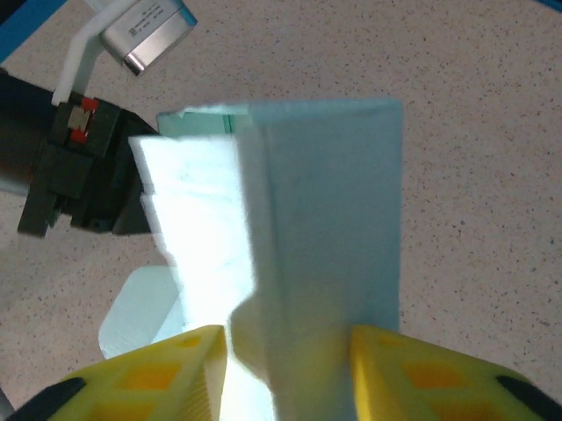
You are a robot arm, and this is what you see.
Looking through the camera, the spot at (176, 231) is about 0.11 m away.
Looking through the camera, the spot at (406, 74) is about 0.38 m away.
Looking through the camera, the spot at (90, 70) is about 0.16 m away.
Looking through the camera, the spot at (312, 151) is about 0.07 m away.
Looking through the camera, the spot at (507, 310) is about 0.31 m away.
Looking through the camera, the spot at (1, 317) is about 0.38 m away.
